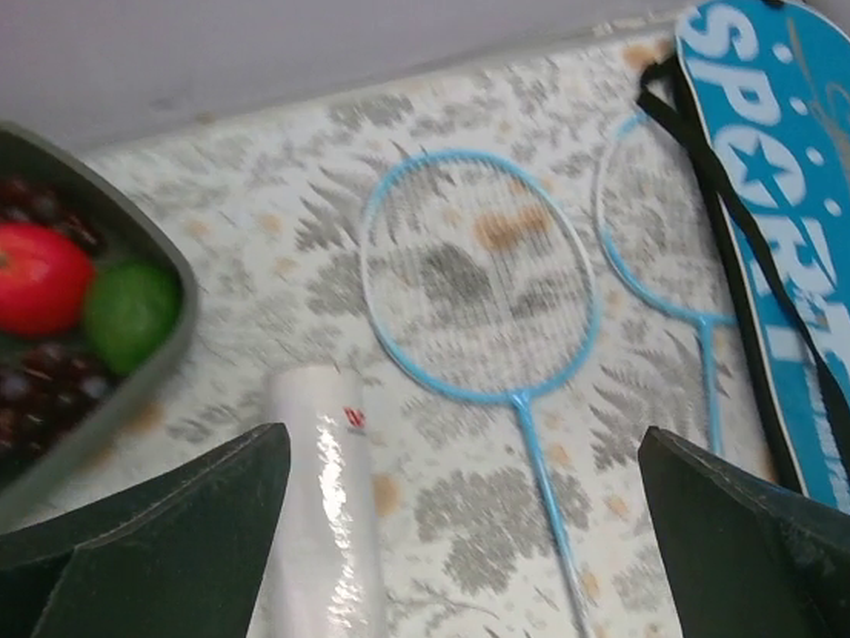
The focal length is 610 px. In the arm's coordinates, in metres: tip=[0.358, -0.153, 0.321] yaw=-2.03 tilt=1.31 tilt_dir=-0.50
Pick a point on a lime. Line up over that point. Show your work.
Lime: pixel (132, 303)
Where the gripper would land: (395, 567)
Gap right in the picture ≈ -0.186 m
Gap up in the picture ≈ 0.155 m
Picture right, in the arm's axes = (cos(yaw), sin(yaw)) = (cos(-2.03), sin(-2.03)) = (-0.443, -0.896)
Picture up, in the arm's axes = (-sin(yaw), cos(yaw)) = (0.896, -0.443)
Move = gap right · picture right + gap up · picture up = -0.186 · (-0.443, -0.896) + 0.155 · (0.896, -0.443) = (0.221, 0.098) m
New position = tip + move = (0.358, -0.153) + (0.221, 0.098) = (0.579, -0.055) m
Distance to move = √(0.221² + 0.098²) = 0.242 m
Lined up to begin with (within 0.02 m)? 0.242 ≥ 0.02, so no
